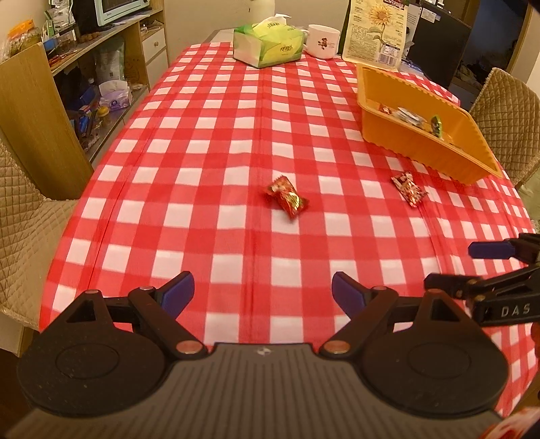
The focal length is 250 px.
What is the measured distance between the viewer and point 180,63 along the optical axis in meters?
0.487

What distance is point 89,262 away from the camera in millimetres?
208

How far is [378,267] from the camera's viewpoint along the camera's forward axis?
23.2 cm

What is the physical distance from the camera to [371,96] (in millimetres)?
427

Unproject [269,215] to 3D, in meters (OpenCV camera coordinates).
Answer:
(0.006, 0.002, 0.257)

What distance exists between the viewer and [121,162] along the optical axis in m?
0.289

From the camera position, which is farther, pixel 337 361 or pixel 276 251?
pixel 276 251

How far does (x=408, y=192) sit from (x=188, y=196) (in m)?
0.267

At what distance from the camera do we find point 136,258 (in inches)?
8.59

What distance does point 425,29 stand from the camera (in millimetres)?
696

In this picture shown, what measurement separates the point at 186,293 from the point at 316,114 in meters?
0.350

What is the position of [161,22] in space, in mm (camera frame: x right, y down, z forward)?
(-550, -1031, 982)

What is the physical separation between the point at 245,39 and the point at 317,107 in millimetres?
240

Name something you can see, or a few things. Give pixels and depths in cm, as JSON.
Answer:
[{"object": "mug", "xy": [321, 41], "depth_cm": 50.9}, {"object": "tissue box", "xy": [267, 42], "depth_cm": 43.0}, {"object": "red-checked bench", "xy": [216, 142], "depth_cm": 32.2}]

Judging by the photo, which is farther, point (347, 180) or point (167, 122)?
point (167, 122)

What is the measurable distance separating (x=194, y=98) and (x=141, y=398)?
0.433 metres

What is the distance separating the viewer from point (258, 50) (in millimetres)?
444

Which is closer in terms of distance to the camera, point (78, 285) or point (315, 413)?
point (315, 413)
